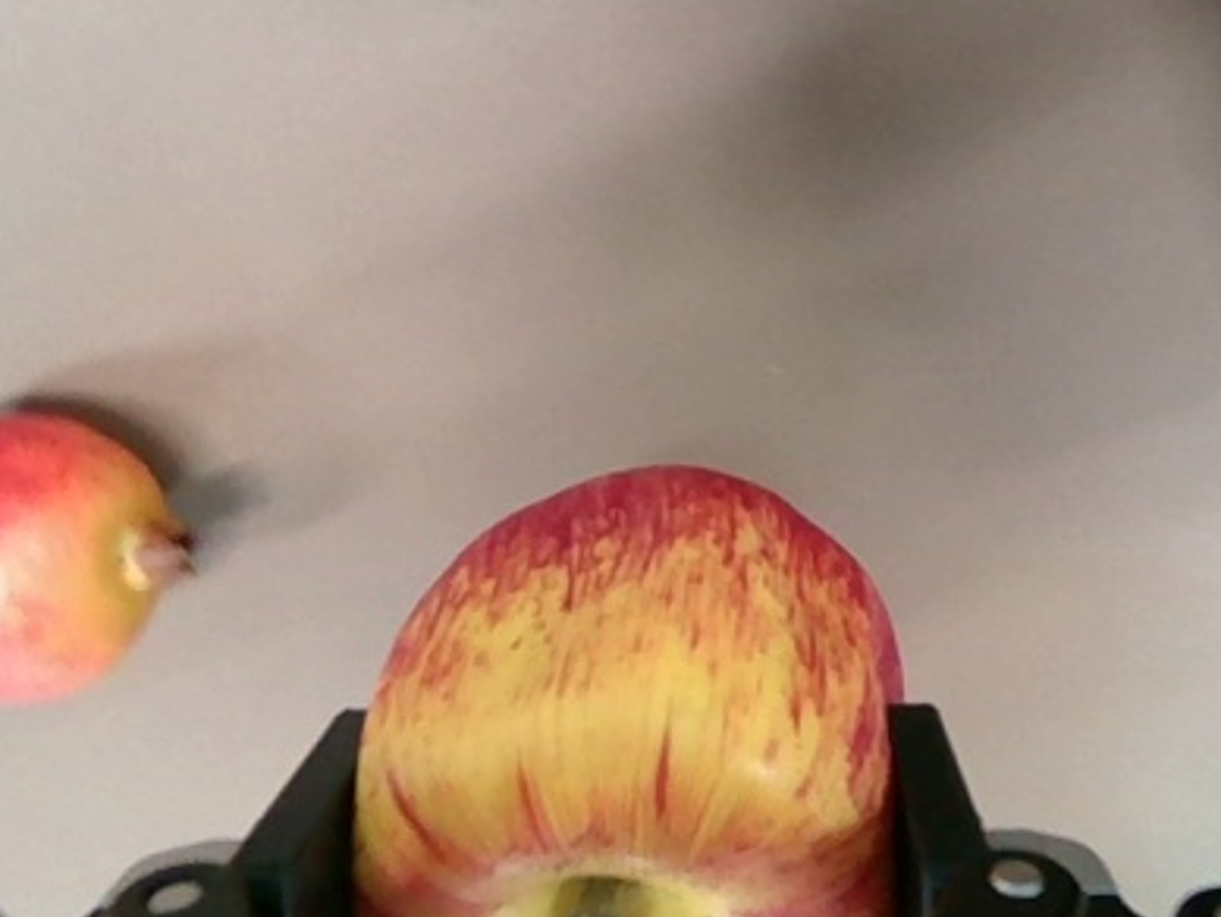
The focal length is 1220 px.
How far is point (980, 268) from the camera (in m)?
0.331
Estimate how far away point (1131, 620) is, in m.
0.397
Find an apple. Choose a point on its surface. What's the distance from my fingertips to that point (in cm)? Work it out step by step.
Where the fingertips would meet: at (639, 763), depth ≈ 16.4 cm
Apple: at (626, 836), depth ≈ 12.2 cm
Ahead = object depth - fingertip depth = 12.2 - 16.4 = -4.2 cm
Right of the fingertips ≈ 0.1 cm
Down from the fingertips ≈ -0.8 cm
Distance = √(ahead² + right² + down²) = √((-4.2)² + 0.1² + (-0.8)²) = 4.3 cm
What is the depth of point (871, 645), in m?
0.146
